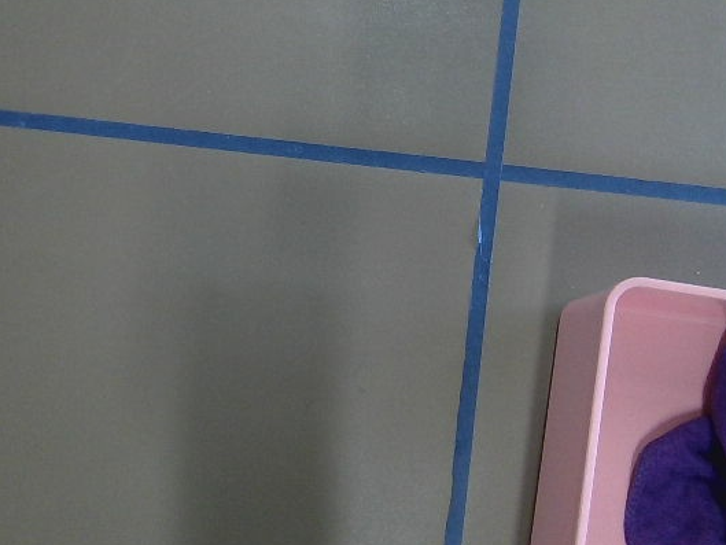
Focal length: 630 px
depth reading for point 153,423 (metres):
0.39
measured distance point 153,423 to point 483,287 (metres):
0.22
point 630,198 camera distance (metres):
0.38
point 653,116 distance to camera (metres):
0.38
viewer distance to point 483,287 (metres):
0.38
